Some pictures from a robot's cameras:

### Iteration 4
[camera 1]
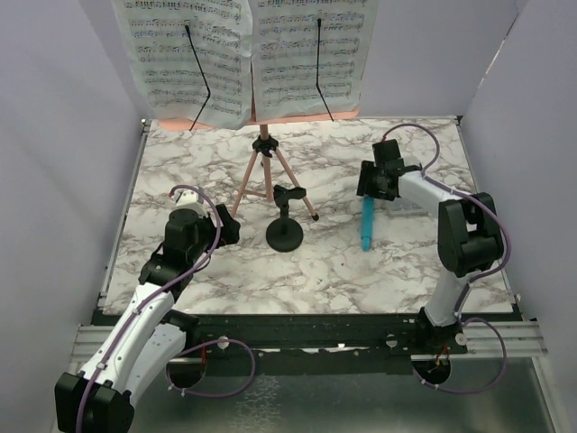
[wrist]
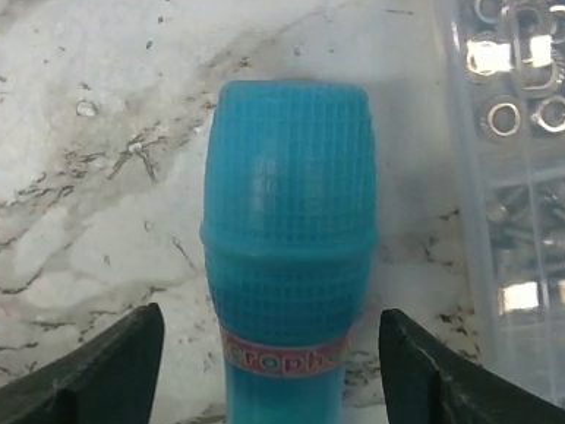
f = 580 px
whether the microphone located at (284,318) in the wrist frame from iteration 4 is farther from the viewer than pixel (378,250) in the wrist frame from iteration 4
no

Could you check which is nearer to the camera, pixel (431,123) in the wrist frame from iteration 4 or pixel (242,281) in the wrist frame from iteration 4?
pixel (242,281) in the wrist frame from iteration 4


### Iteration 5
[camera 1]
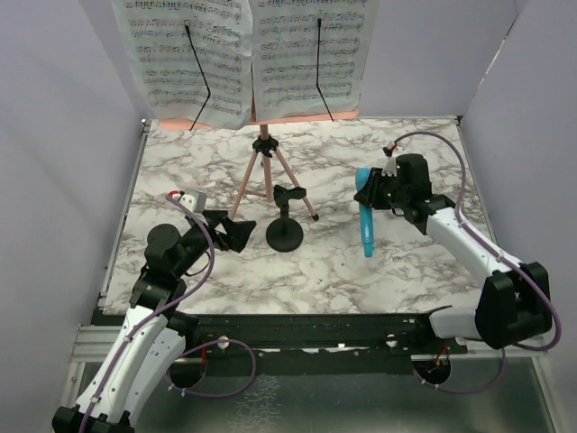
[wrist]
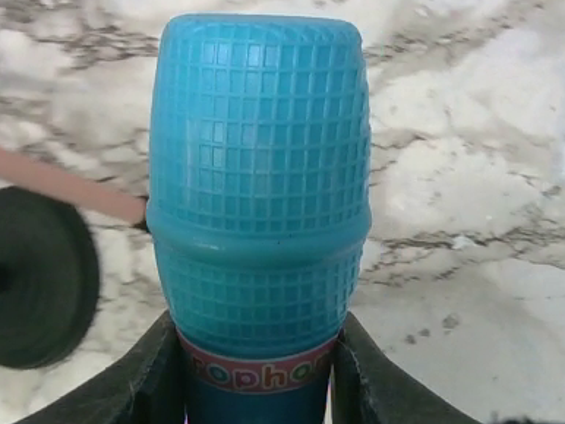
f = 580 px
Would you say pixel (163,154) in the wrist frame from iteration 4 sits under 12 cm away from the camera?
no

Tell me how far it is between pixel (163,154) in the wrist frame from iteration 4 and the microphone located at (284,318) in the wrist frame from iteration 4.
6.9 cm

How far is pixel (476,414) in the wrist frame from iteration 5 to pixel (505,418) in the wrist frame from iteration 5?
1.3 cm

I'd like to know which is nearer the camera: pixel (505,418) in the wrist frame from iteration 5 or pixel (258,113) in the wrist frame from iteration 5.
pixel (258,113) in the wrist frame from iteration 5

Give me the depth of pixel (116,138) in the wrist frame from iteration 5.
33.1 cm

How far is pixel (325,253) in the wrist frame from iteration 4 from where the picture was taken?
13.1 cm

